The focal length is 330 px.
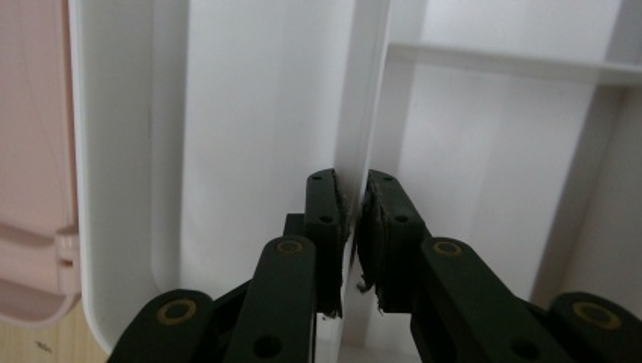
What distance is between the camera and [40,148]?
0.23m

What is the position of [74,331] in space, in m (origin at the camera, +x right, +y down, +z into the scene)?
(-0.202, 0.123, 0.267)

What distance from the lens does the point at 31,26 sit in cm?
21.5

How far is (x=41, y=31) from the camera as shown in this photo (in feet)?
0.70

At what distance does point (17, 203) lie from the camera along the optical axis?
0.24 m

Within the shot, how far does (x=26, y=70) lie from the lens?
0.728 feet

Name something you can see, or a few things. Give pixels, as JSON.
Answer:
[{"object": "white divider wall", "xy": [356, 114]}]

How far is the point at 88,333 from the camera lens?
0.27 metres

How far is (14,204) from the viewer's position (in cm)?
24.5

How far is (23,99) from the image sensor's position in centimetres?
22.7
